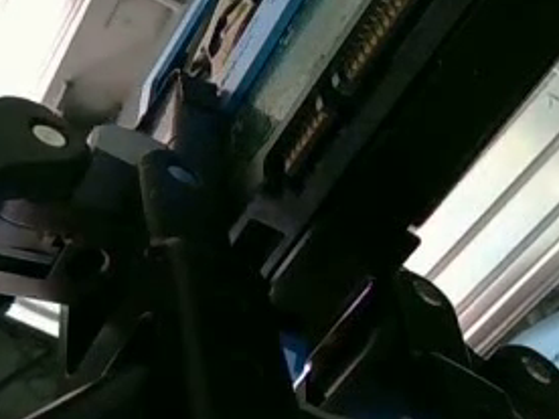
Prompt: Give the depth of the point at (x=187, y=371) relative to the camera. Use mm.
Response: 79 millimetres

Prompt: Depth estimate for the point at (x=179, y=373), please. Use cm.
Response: 8.0 centimetres

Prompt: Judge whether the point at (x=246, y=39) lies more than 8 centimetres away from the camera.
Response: yes

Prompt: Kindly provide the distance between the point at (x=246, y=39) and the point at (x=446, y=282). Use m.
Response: 0.480 metres

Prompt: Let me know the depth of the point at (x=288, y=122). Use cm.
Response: 12.3 centimetres

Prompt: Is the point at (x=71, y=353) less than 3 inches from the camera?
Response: no

